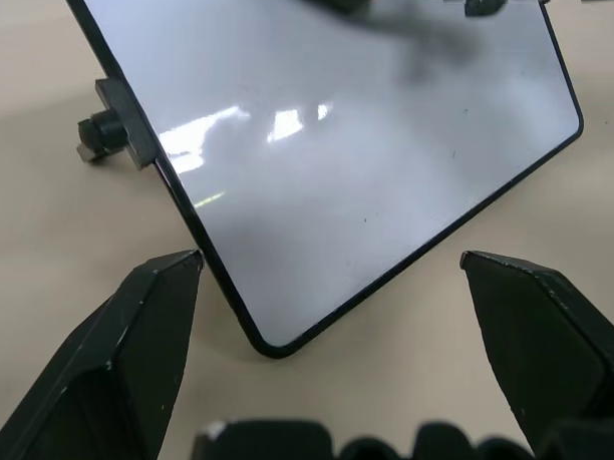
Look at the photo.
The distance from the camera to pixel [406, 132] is 0.191 meters.
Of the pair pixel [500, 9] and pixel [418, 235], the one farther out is pixel [418, 235].
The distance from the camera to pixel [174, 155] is 0.141 meters.
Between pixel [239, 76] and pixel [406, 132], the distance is 0.084 meters.
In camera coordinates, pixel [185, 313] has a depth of 0.089 meters.
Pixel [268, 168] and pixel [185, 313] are 0.082 meters apart.
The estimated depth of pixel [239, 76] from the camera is 0.154 meters.
